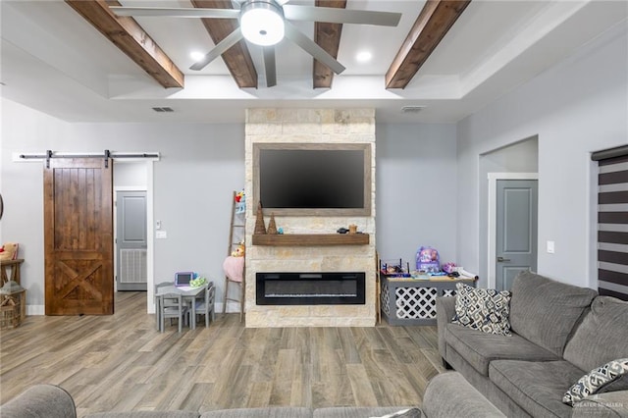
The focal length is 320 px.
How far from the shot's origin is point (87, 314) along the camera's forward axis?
464 centimetres

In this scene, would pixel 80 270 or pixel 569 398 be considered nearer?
pixel 569 398

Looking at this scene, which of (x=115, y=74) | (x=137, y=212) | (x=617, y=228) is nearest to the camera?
(x=617, y=228)

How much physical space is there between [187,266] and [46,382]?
6.76 feet

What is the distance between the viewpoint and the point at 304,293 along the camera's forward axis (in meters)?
4.20

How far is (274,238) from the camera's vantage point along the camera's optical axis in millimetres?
3979

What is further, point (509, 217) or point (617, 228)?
point (509, 217)

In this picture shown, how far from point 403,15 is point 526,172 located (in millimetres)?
2831

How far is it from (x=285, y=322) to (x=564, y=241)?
10.2 ft

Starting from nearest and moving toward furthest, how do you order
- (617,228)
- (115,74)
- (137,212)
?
(617,228) < (115,74) < (137,212)

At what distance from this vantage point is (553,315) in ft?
7.87

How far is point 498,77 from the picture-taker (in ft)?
10.4

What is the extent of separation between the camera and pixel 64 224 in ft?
15.3

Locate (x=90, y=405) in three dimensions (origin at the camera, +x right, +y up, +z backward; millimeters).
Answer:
(-1718, -1514, -2494)

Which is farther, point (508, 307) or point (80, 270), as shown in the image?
point (80, 270)

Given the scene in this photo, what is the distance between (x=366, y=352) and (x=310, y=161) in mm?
2321

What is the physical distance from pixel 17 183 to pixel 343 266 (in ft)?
15.9

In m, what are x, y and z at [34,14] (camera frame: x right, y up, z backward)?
(-2.22, 1.55, -2.58)

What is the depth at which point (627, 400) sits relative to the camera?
1.39 meters

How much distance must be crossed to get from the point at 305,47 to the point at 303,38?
0.36ft

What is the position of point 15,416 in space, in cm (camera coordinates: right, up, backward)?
(-118, -82, -128)

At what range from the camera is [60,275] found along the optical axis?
4645mm

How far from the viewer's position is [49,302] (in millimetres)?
4637
